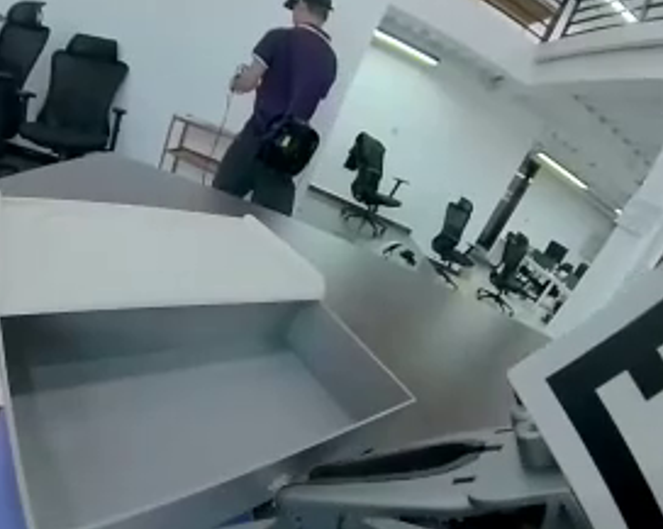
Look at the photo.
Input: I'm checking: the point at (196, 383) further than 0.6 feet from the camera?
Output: yes
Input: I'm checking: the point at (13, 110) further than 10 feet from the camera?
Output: no
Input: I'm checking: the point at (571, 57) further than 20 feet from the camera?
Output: no
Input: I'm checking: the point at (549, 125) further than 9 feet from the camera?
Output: yes
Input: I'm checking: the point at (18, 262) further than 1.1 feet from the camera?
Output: no
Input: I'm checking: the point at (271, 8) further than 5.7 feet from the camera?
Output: yes
